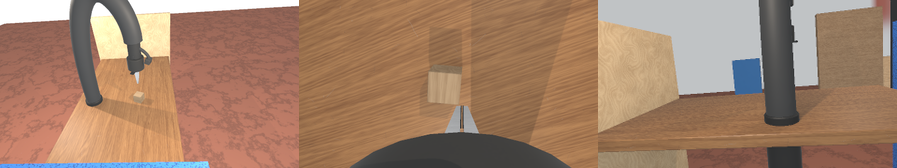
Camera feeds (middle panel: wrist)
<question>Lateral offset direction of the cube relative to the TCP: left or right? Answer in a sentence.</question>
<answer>For the cube, it's left.</answer>
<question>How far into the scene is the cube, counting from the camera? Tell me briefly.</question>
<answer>21.9 cm from the camera.</answer>
